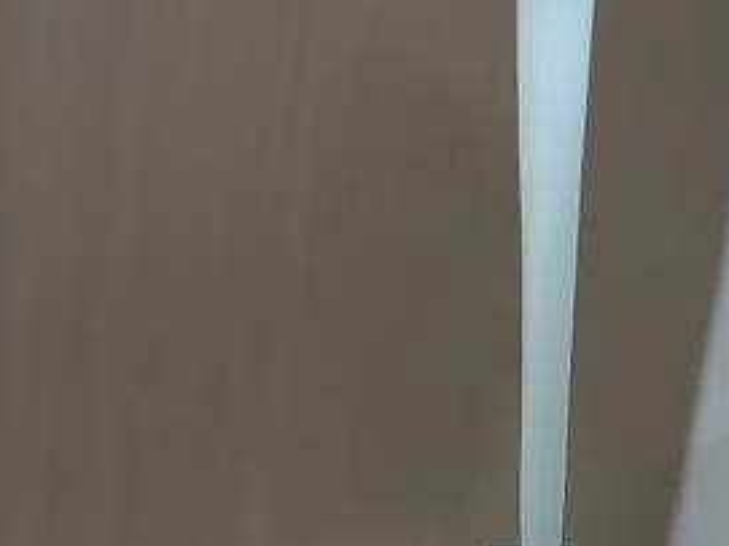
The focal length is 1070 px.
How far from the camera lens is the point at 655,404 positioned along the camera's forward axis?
0.68m

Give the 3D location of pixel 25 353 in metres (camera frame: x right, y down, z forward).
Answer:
(-0.100, 0.025, 0.328)

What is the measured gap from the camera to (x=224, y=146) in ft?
1.21

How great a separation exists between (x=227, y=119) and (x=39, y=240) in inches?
3.04

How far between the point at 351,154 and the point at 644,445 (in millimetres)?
361

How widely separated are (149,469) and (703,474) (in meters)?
0.47

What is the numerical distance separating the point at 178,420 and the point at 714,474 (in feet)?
1.52

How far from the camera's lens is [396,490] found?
1.577ft

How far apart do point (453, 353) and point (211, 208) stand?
0.533 feet

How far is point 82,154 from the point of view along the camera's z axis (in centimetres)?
33.1

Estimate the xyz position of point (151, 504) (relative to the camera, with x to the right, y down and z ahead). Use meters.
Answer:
(-0.073, 0.081, 0.376)

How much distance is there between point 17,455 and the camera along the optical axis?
333 mm

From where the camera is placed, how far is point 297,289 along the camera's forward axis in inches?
16.07

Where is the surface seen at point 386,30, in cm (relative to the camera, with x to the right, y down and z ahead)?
(0.9, -9.1, 41.1)

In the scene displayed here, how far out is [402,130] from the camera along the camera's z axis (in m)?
0.43

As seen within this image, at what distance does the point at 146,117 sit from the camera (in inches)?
13.57

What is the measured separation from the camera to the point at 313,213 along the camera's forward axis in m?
0.41

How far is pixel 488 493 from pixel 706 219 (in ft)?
0.81
